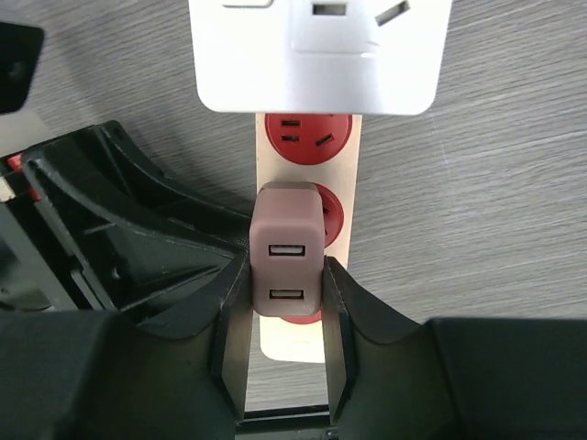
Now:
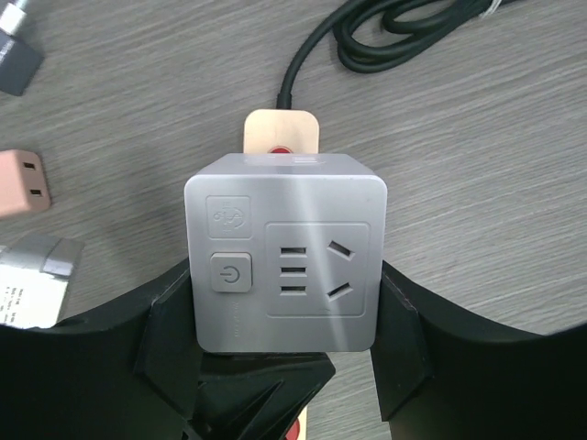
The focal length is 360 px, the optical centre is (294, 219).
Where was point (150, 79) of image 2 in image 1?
out of view
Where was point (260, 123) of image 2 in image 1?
out of view
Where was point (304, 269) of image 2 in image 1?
moved
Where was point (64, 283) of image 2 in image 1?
moved
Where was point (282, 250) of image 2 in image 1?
moved
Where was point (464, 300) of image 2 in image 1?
[527, 133]
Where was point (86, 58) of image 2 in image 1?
out of view
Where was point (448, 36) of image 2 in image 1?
out of view
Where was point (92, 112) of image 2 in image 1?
out of view
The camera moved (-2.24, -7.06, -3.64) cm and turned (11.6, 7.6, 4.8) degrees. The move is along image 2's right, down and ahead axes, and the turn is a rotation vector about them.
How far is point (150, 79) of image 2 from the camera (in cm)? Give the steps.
Same point in image 1: out of view, so can't triangulate
Depth ≈ 24.3 cm
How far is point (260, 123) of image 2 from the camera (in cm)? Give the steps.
Same point in image 1: out of view, so can't triangulate
Depth ≈ 21.5 cm
